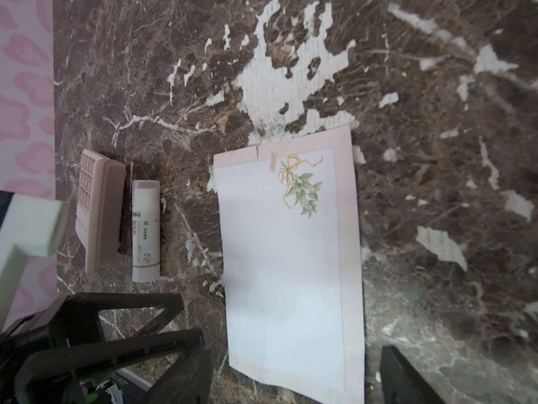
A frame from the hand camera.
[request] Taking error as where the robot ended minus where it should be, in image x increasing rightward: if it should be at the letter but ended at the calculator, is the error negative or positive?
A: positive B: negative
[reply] B: negative
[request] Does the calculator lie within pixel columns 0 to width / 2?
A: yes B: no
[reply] A: yes
